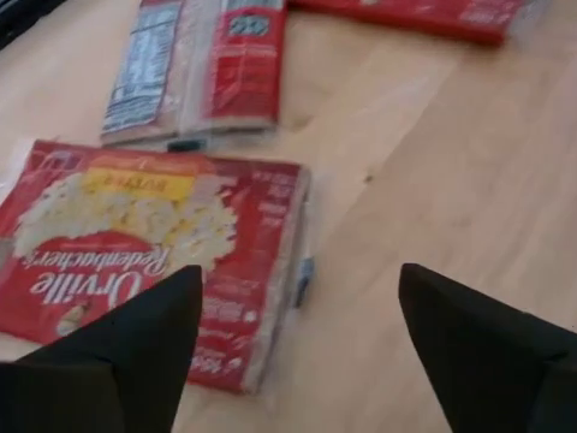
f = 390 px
[request] How much distance separates the camera from pixel (501, 46)?
1) 2.4 inches
2) 4.5 inches
3) 1.3 inches
4) 8.6 inches
[reply] 4)
[request] In this photo, does pixel (194, 201) lie less than 10 inches from the point the shot was taken from?
1) Yes
2) No
[reply] 1)
[request] Which of the flat red popcorn bag at pixel (126, 255) and pixel (570, 324) is the camera farther from?
1) pixel (570, 324)
2) the flat red popcorn bag at pixel (126, 255)
[reply] 2)
[request] How far away from the viewer does pixel (137, 58) sit?
1) 2.3 inches
2) 3.7 inches
3) 5.9 inches
4) 9.5 inches
[reply] 4)
[request] Is pixel (539, 255) nearer than 4 inches to the camera or not?
1) No
2) Yes
[reply] 1)
[request] the depth at pixel (542, 18)?
1) 42.7 inches
2) 8.8 inches
3) 19.4 inches
4) 4.0 inches
[reply] 2)
[request] please estimate depth for pixel (1, 154)
1) 9.1 inches
2) 2.1 inches
3) 18.9 inches
4) 4.3 inches
[reply] 1)
[request] What is the Euclidean distance between the flat red popcorn bag at pixel (126, 255) and pixel (570, 324)?
1) 3.4 inches
2) 1.7 inches
3) 6.9 inches
[reply] 3)
